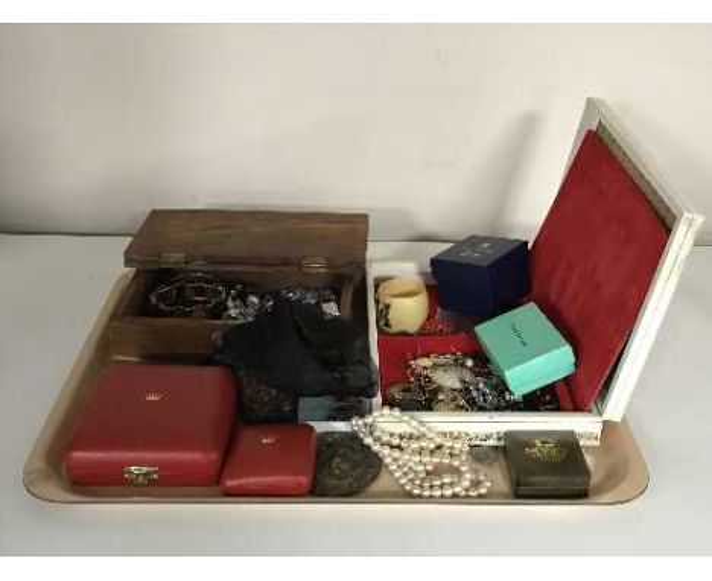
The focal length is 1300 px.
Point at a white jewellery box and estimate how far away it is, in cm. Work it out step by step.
Pixel: (580, 282)
Opposite edges: (470, 431), (656, 172)
Span in pixels = √((656 − 470)² + (431 − 172)²) = 319 px
True span ≈ 24.4 cm
Distance from the camera = focal length × true span / span in pixels = 1300 × 24.4 / 319 = 99.4 cm
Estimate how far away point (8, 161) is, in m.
1.262
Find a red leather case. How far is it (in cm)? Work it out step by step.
Pixel: (154, 425)
Opposite edges: (66, 449), (235, 403)
Span in pixels = √((235 − 66)² + (449 − 403)²) = 175 px
True span ≈ 12.4 cm
Distance from the camera = focal length × true span / span in pixels = 1300 × 12.4 / 175 = 92.1 cm
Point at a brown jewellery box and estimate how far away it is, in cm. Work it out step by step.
Pixel: (233, 262)
Opposite edges: (117, 304), (367, 231)
Span in pixels = √((367 − 117)² + (304 − 231)²) = 260 px
True span ≈ 22.3 cm
Distance from the camera = focal length × true span / span in pixels = 1300 × 22.3 / 260 = 111.5 cm
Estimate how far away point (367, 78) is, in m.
1.212
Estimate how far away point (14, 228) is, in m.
1.296
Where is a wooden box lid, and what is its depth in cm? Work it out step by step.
Pixel: (248, 238)
Opposite edges: (127, 247), (367, 238)
Span in pixels = √((367 − 127)² + (247 − 238)²) = 240 px
True span ≈ 21.0 cm
Distance from the camera = focal length × true span / span in pixels = 1300 × 21.0 / 240 = 113.8 cm
